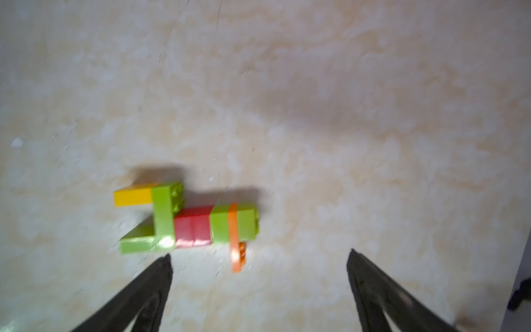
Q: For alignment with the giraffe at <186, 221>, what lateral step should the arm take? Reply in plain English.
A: I need to move sideways to line up with the giraffe at <186, 221>, and the move is 7.9 centimetres to the left.
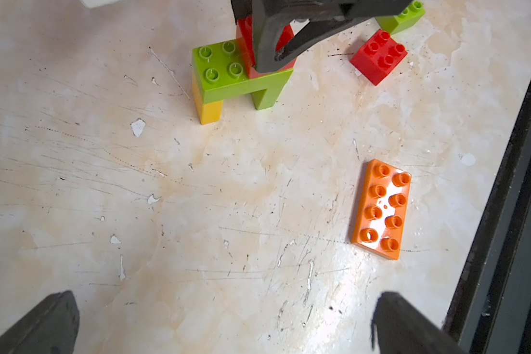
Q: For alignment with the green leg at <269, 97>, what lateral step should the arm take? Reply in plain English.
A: I need to move sideways to line up with the green leg at <269, 97>, and the move is 3.9 centimetres to the right.
